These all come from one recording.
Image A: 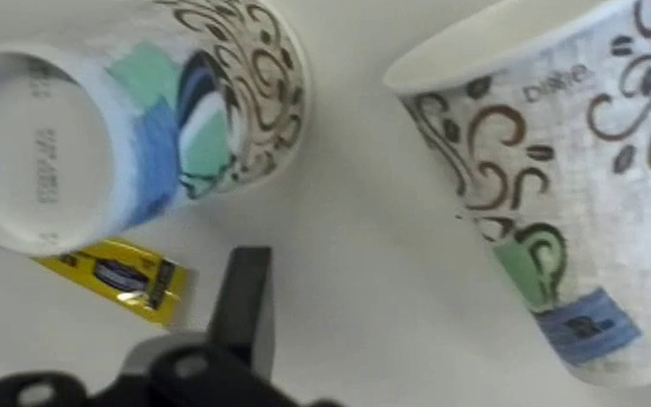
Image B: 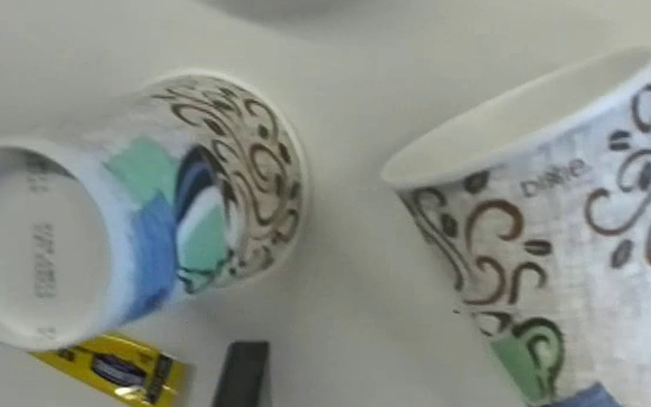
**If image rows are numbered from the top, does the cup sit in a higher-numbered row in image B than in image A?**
Yes

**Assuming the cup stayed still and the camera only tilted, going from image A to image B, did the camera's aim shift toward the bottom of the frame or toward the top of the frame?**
Toward the top of the frame

